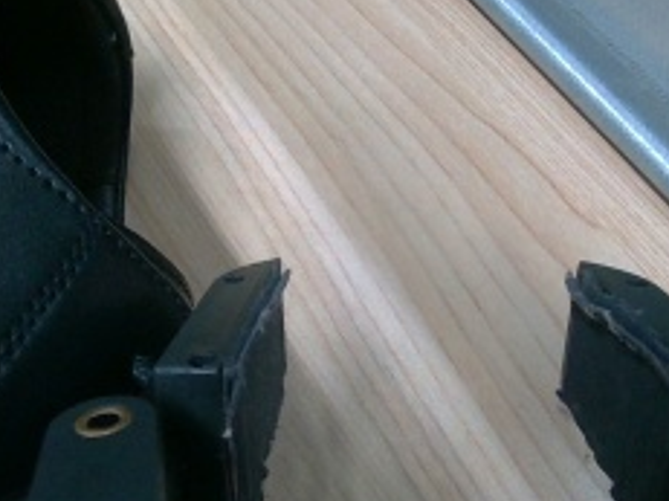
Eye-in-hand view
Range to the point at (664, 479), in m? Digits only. 0.069
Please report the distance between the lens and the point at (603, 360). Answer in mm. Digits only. 84
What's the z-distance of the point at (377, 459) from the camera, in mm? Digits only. 147
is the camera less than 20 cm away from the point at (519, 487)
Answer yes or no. yes
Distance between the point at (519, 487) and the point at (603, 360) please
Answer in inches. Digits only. 2.8
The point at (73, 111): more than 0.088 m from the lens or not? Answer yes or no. yes
